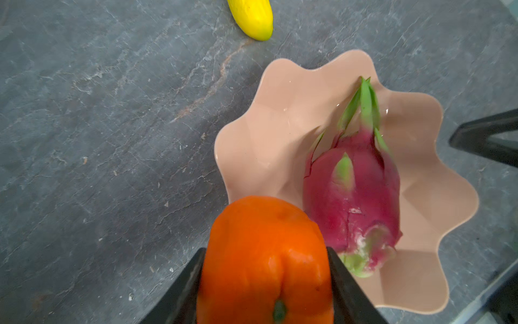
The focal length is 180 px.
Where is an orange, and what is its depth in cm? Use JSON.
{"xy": [265, 281], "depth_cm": 6.7}
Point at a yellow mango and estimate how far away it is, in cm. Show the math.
Pixel: (252, 14)
Opposite edges: (235, 20), (272, 20)
Span in the image = 272 - 235 = 37 px
True span ~ 5.2 cm
Depth = focal length * true span / span in the image = 180 * 5.2 / 37 = 25.3 cm
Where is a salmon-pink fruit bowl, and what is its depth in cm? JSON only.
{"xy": [301, 100], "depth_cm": 22.5}
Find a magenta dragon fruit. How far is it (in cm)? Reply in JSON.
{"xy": [351, 178], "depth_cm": 15.2}
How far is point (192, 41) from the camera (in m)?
0.264
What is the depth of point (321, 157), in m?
0.190
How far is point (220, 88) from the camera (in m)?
0.252
